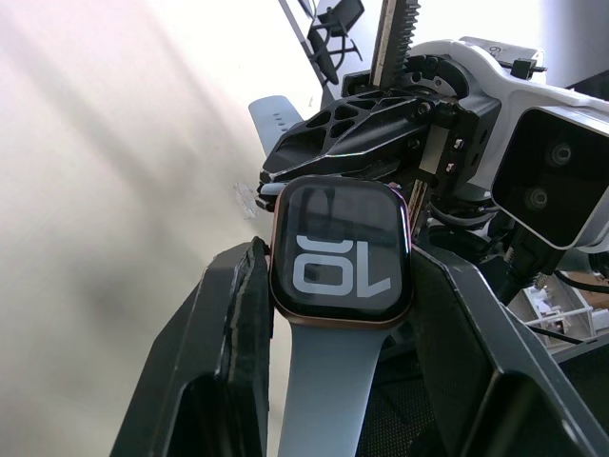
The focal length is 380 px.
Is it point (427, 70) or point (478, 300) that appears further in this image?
point (427, 70)

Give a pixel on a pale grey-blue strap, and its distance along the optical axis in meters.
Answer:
(324, 386), 0.093 meters

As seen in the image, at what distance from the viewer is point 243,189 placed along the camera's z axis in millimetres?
246

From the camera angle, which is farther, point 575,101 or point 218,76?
point 218,76

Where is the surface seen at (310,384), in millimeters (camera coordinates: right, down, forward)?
(2, 39, 93)

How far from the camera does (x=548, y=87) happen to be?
0.133 meters

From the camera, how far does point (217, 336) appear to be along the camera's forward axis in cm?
6.1

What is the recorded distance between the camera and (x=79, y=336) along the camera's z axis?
118 millimetres

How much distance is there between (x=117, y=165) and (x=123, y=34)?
0.082 metres

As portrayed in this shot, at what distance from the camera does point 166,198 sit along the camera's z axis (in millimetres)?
177

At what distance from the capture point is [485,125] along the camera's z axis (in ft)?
0.452

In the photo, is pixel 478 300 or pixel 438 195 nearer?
pixel 478 300

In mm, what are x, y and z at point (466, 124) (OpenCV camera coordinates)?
(59, -37, 133)

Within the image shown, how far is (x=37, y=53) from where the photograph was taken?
141 millimetres

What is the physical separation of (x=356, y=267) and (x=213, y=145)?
0.558ft

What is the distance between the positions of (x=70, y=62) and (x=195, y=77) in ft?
0.315

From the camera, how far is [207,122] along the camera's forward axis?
23.6 centimetres

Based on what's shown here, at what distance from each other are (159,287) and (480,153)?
0.463 feet
